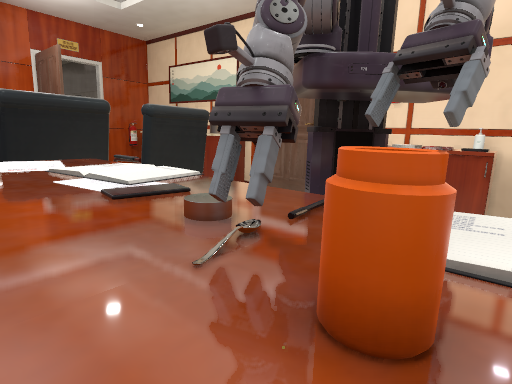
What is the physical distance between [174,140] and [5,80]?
12.852ft

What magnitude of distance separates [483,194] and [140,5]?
4842 millimetres

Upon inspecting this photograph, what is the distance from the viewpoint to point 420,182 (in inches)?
6.31

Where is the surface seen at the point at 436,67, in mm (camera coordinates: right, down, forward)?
(238, -164, 417)

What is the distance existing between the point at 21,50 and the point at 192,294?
617.6 cm

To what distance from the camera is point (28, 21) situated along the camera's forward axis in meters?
4.820

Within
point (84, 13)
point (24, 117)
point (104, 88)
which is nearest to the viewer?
point (24, 117)

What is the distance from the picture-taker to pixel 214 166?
355 millimetres

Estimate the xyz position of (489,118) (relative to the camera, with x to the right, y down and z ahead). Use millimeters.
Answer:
(2255, -710, 3053)

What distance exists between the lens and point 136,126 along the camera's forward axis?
21.076ft

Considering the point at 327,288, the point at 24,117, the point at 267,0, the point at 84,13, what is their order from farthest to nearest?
the point at 84,13 > the point at 24,117 > the point at 267,0 > the point at 327,288

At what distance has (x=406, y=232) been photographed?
6.25 inches

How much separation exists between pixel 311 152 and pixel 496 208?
3058mm

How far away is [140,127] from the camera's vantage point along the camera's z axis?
21.309ft

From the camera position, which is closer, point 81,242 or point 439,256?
point 439,256

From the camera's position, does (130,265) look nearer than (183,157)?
Yes

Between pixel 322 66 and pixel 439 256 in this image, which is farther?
pixel 322 66

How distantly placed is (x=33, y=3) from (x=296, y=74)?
5589 mm

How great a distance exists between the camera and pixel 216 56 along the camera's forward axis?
518.5 cm

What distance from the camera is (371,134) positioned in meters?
0.969

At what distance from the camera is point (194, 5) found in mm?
4460

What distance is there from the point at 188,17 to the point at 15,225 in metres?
5.381

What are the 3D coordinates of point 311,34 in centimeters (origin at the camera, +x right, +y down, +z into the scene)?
(13.1, -37.0, 74.4)
